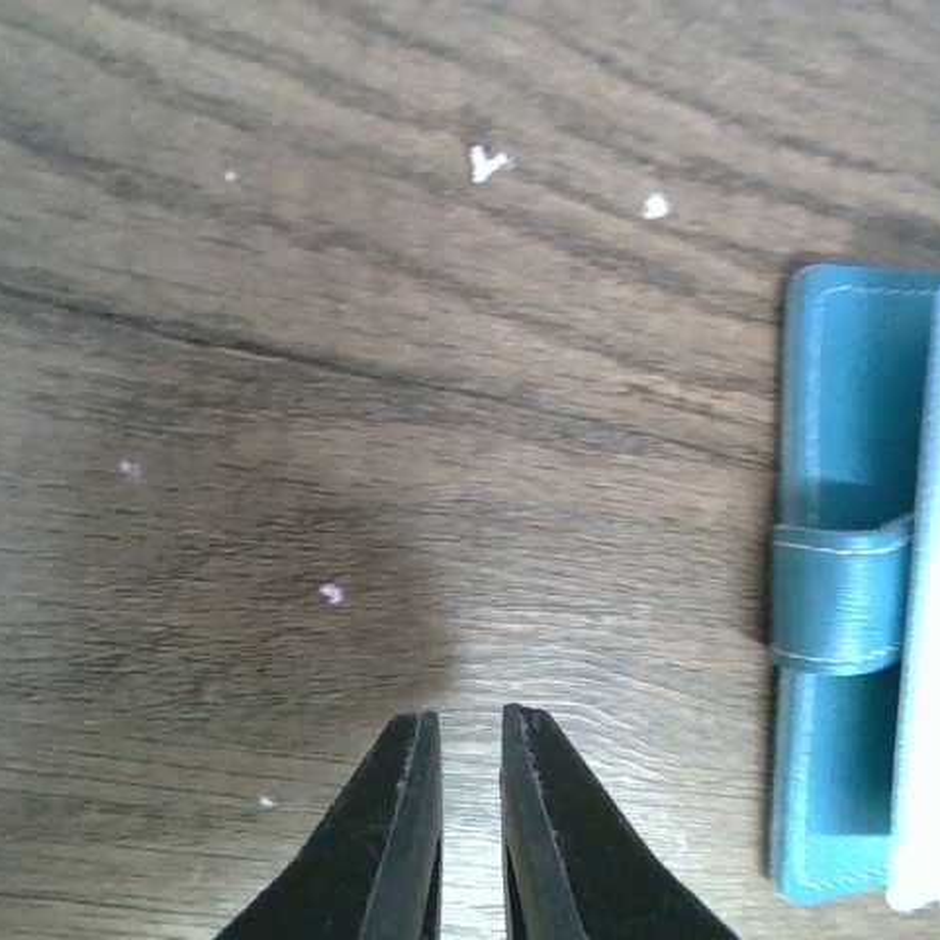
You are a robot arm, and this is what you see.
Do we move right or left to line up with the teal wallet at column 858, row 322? right
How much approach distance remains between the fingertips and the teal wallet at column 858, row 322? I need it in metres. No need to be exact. 0.05 m
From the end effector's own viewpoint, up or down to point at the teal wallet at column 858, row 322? up
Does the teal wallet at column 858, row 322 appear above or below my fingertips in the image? above
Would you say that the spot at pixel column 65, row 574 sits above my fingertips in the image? yes
